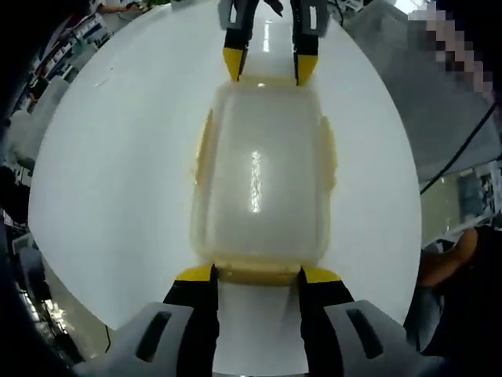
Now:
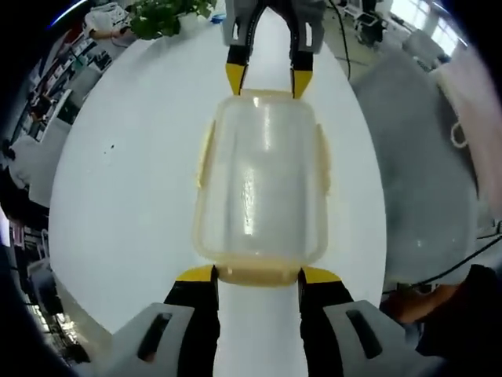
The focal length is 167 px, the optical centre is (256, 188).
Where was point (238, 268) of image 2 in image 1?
moved
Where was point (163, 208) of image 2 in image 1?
[150, 86]
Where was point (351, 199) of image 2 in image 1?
[354, 79]
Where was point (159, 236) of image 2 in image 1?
[136, 110]
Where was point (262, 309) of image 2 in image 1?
[257, 186]
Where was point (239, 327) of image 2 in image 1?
[215, 230]
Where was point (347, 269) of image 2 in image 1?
[372, 142]
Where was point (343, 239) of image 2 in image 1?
[357, 107]
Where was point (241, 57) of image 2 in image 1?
moved
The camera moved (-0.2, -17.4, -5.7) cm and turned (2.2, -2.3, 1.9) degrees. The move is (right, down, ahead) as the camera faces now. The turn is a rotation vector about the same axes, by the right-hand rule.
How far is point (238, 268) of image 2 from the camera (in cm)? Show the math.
Match in image 1: it moved, so can't triangulate
Depth ≈ 11.1 cm
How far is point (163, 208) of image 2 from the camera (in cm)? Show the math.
Match in image 1: (150, 86)
Lens distortion: too large to triangulate
Depth ≈ 24.6 cm
